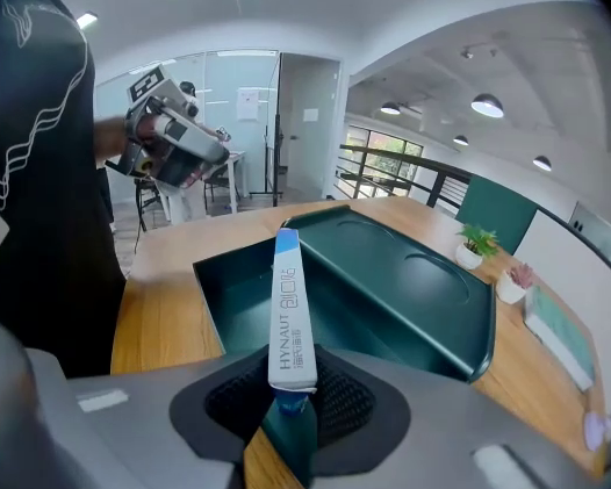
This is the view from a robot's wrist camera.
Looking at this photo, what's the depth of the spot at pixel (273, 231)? 14.3 in
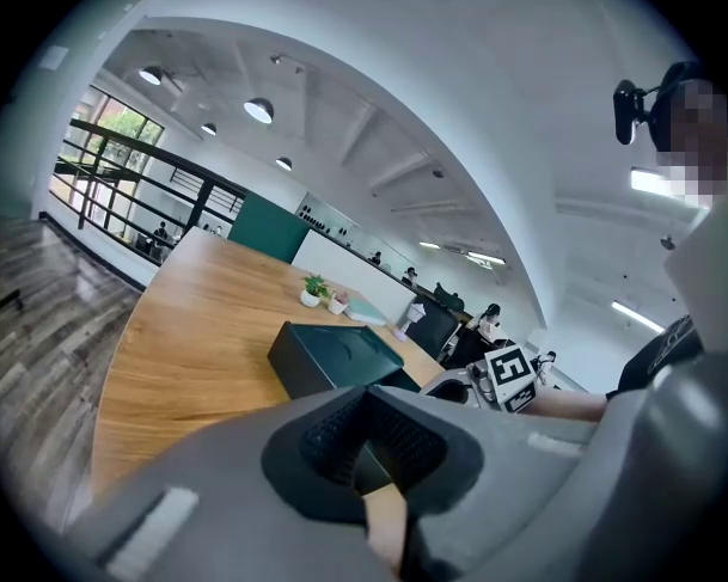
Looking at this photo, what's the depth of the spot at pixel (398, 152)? 130.9 in
